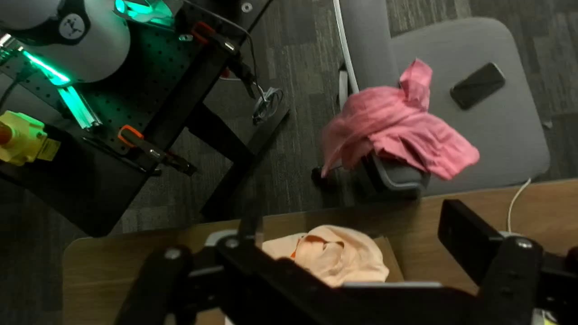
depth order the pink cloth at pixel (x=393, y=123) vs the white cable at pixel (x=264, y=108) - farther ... the white cable
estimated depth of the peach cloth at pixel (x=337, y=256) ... 0.496 m
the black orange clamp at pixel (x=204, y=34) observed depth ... 0.600 m
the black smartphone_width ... 0.081 m
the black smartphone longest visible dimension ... 0.161 m
